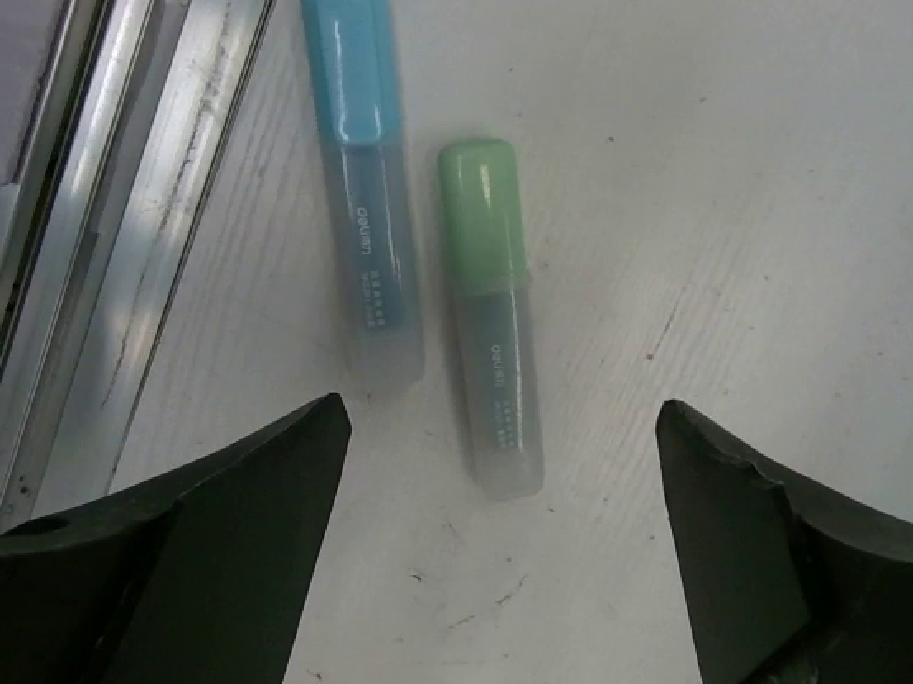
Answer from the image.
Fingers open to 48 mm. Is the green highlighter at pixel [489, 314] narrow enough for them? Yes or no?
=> Yes.
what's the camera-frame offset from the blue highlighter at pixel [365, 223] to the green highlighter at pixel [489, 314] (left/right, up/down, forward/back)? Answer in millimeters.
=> 36 mm right, 26 mm down, 15 mm forward.
